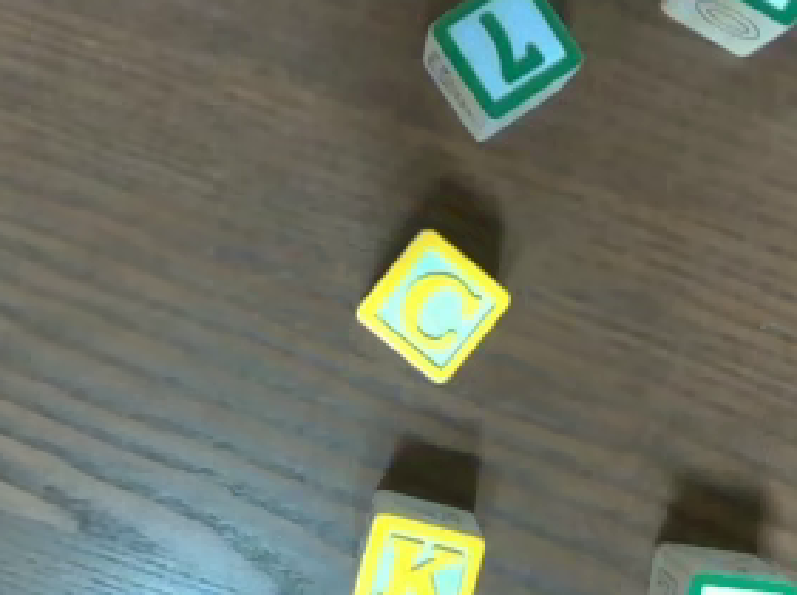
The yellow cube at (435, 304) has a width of 3 cm.
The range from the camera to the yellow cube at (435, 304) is 24 cm.
